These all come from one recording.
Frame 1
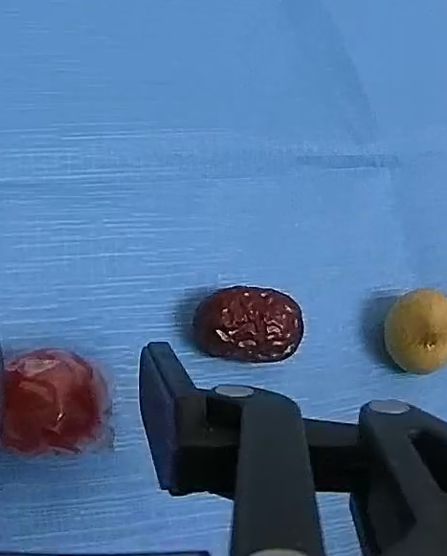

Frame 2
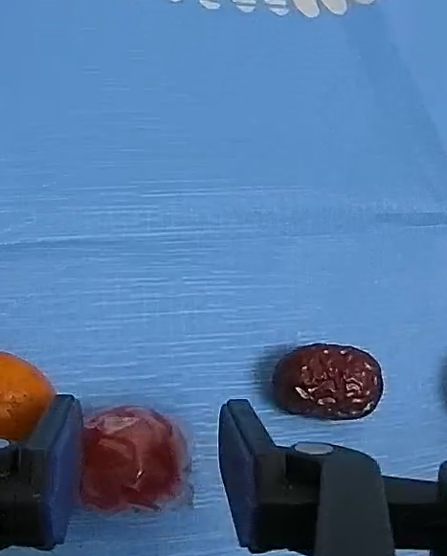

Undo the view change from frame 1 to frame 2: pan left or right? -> right
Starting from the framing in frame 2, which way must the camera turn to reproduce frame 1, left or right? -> right
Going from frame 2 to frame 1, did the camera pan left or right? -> right
